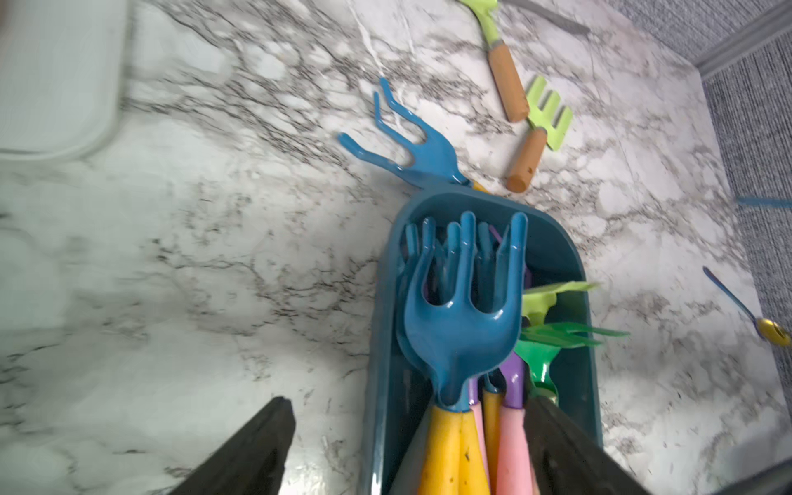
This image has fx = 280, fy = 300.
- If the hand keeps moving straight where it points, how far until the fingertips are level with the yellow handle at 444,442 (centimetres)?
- approximately 2.0 cm
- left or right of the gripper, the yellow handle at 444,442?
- right
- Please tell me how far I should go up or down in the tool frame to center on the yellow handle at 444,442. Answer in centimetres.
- down by 5.2 cm
